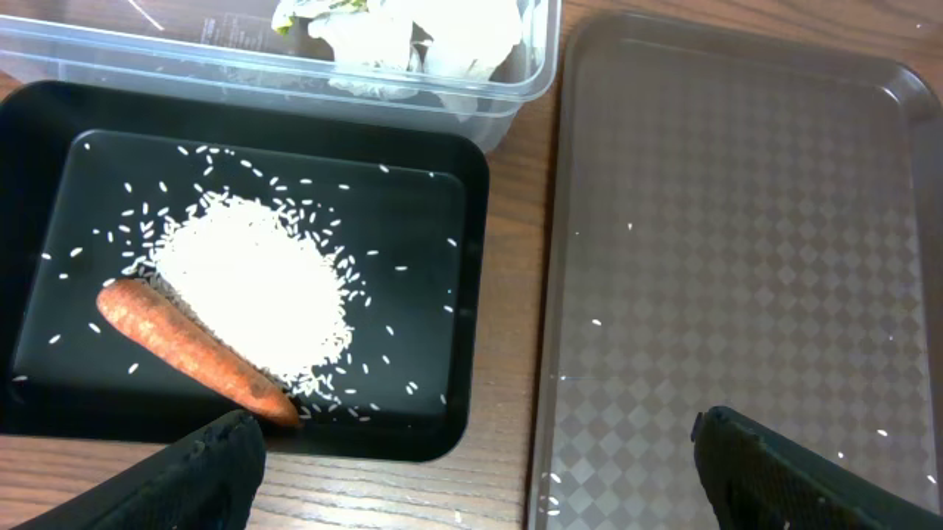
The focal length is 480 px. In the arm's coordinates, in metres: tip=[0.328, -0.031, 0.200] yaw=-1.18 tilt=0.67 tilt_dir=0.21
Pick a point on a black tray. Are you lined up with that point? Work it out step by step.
Black tray: at (90, 139)
Where the gripper would land if lowered vertically: (426, 387)
Error right in the image ≈ -0.214 m
Error up in the image ≈ 0.150 m
Image right, in the arm's axes = (cos(yaw), sin(yaw)) = (cos(-1.18), sin(-1.18)) = (0.381, -0.925)
Image up, in the arm's axes = (-sin(yaw), cos(yaw)) = (0.925, 0.381)
Move = error right * image right + error up * image up = -0.214 * (0.381, -0.925) + 0.150 * (0.925, 0.381) = (0.057, 0.255) m
Target = tip + move = (0.328, -0.031) + (0.057, 0.255) = (0.385, 0.224) m
Distance to move = sqrt(0.057^2 + 0.255^2) = 0.261 m
Lined up (within 0.02 m)? 0.261 >= 0.02, so no
